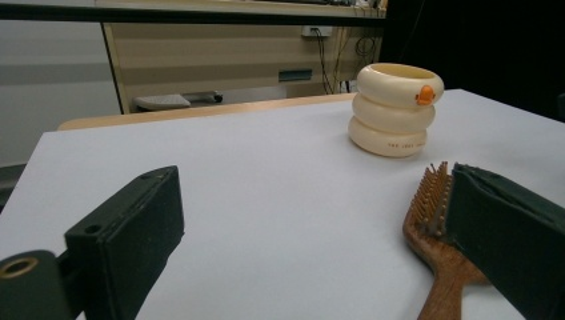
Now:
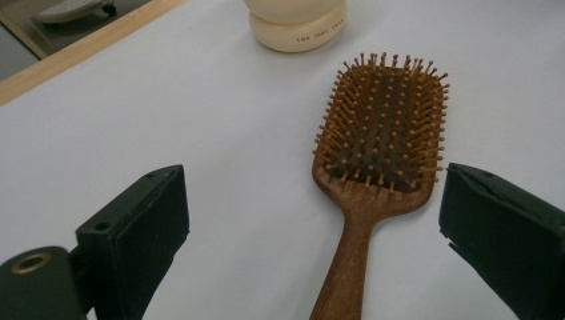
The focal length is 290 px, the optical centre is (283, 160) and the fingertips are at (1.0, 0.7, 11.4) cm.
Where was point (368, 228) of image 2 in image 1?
[461, 282]
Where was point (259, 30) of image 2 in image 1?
[355, 131]
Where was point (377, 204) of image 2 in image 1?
[468, 266]
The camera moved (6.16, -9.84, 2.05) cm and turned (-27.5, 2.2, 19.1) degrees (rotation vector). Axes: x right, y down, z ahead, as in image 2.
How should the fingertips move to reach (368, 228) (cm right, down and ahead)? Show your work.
Match in image 1: (461, 282)
Lens distortion: small
With the camera's turn undone = (461, 282) rotated by (27.5, -2.2, -19.1) degrees = (446, 79)
Disparity in y = 79 - 228 = -149 px
Pixels from centre = 79 - 160 = -81 px
Depth = (focal length · move down - pixels from centre · move ahead) / disparity = (290 · (-9.84) - (-81) · 2.05) / (-149) = (-2853.6 - (-166.05)) / (-149) = -2687.55 / (-149) = 18.0 cm
Right of the camera = (x - centre x) · depth / focal length = (368 - 283) · 18.0 / 290 = 5.3 cm
Down from the camera = (y - centre y) · depth / focal length = (228 - 160) · 18.0 / 290 = 4.2 cm
From the fingertips = (right, down, depth) - fingertips = (5.3, 4.2, 18.0) - (1.0, 0.7, 11.4) = (4.3, 3.5, 6.6) cm
Between the fingers? no
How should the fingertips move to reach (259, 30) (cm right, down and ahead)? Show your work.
Match in image 1: (355, 131)
Lens distortion: small
With the camera's turn undone = (355, 131) rotated by (27.5, -2.2, -19.1) degrees = (314, -53)
Disparity in y = -53 - 30 = -83 px
Pixels from centre = -53 - 160 = -213 px
Depth = (focal length · move down - pixels from centre · move ahead) / disparity = (290 · (-9.84) - (-213) · 2.05) / (-83) = (-2853.6 - (-436.65)) / (-83) = -2416.95 / (-83) = 29.1 cm
Right of the camera = (x - centre x) · depth / focal length = (259 - 283) · 29.1 / 290 = -2.4 cm
Down from the camera = (y - centre y) · depth / focal length = (30 - 160) · 29.1 / 290 = -13.0 cm
From the fingertips = (right, down, depth) - fingertips = (-2.4, -13.0, 29.1) - (1.0, 0.7, 11.4) = (-3.4, -13.7, 17.7) cm
Between the fingers? no
